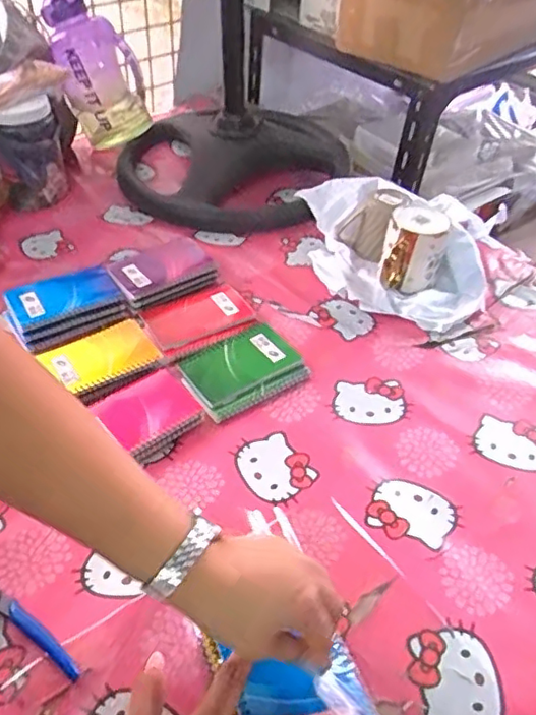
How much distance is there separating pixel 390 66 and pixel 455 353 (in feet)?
1.702

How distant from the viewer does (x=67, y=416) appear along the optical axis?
0.370 meters

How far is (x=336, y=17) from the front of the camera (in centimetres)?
105.4

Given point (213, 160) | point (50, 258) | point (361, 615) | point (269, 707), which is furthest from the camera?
point (213, 160)

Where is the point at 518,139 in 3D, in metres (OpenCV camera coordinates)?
(0.532, -0.462, 1.326)

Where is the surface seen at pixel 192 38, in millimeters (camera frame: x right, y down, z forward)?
(-147, -620, 1192)

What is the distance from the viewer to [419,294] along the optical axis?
0.815m

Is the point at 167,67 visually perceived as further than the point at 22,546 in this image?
Yes

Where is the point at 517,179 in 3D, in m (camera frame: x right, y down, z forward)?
(0.497, -0.354, 1.242)

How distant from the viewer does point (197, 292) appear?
2.650 ft

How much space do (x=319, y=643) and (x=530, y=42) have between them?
1.051 m

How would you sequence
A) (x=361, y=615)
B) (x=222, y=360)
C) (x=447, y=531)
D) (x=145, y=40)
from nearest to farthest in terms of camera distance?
(x=361, y=615)
(x=447, y=531)
(x=222, y=360)
(x=145, y=40)

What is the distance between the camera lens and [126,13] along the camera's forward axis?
110.5cm

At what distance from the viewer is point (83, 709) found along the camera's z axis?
1.490ft

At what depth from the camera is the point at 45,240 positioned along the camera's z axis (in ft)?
2.929

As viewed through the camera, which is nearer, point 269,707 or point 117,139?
point 269,707

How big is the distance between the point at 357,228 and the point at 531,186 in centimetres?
56.3

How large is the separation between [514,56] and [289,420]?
80.1 centimetres

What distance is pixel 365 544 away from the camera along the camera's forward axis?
572 millimetres

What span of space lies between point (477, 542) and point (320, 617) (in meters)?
0.237

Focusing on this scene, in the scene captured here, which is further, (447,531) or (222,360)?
(222,360)

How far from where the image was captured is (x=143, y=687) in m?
0.402

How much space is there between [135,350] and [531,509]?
465mm
